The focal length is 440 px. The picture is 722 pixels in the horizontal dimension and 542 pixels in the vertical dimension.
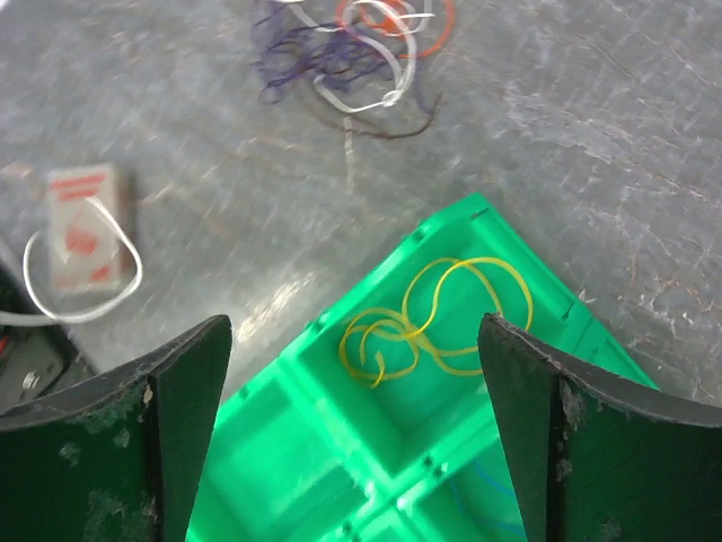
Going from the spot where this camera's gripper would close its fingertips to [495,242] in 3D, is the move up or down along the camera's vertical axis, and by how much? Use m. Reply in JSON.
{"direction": "up", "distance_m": 0.039}

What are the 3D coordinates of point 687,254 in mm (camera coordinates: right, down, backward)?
(244, -13, -324)

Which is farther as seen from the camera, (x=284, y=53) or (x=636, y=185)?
(x=284, y=53)

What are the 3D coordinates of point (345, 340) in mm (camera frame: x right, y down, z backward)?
(-11, 57, -364)

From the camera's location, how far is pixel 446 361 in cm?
35.0

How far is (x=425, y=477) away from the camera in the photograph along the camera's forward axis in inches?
10.91

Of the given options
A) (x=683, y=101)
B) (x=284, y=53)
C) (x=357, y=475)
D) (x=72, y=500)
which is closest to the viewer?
(x=72, y=500)

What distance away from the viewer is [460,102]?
359 mm

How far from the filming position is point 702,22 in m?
0.327

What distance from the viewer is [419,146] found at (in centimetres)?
36.4

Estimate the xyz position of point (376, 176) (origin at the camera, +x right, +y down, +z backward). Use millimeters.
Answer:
(14, -80, -370)

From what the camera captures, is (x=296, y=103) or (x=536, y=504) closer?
(x=536, y=504)

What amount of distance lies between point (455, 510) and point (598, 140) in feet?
0.994

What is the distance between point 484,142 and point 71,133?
393 millimetres

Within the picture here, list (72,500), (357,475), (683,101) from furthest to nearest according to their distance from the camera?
(683,101), (357,475), (72,500)

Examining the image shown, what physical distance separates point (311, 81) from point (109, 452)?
36.5 cm

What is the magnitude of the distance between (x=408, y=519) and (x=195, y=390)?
218 mm

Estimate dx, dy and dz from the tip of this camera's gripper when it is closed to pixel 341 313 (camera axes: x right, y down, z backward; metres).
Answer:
(-0.010, 0.009, -0.143)

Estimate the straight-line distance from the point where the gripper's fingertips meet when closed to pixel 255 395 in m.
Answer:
0.185

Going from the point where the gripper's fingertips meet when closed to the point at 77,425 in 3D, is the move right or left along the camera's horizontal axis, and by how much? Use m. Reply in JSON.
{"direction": "left", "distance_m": 0.042}

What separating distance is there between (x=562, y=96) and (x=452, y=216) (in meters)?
0.149

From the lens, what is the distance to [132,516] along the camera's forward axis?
84 mm

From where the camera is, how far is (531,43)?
34.9 cm

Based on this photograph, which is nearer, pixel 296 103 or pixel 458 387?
pixel 458 387

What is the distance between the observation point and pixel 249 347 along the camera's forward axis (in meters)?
0.387

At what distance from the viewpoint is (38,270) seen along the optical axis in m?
0.432

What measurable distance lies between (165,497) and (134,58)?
1.456 ft
